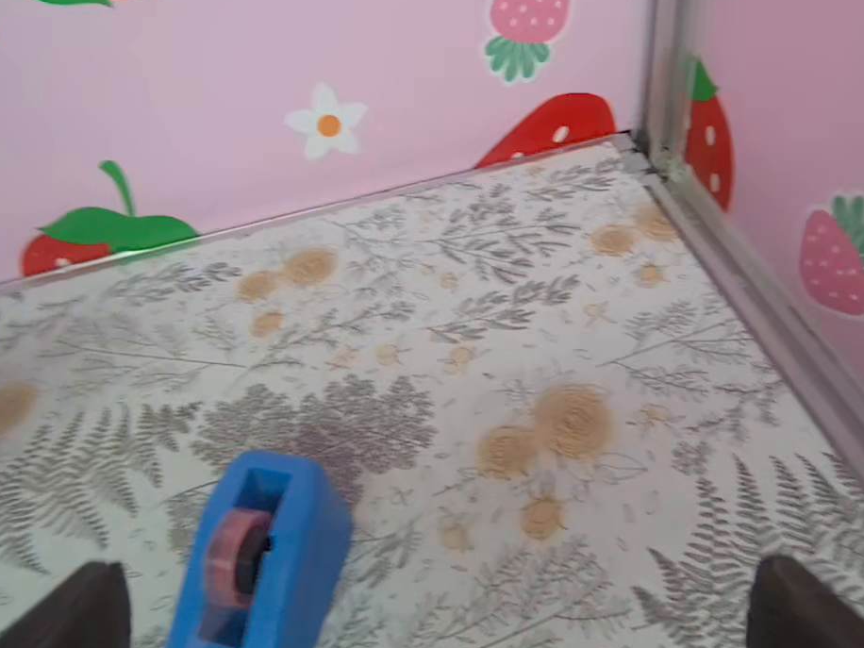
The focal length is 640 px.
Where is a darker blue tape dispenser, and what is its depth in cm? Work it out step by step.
Position in the image: (271, 543)
Edge pixels: (180, 598), (314, 644)
Span in pixels = sqrt((314 - 180)**2 + (644 - 598)**2) = 142 px
Real span ~ 6.2 cm
Distance from the camera = focal length * real span / span in pixels = 640 * 6.2 / 142 = 27.9 cm
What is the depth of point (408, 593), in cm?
30.4
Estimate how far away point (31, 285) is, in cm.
51.2
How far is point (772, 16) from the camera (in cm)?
39.6
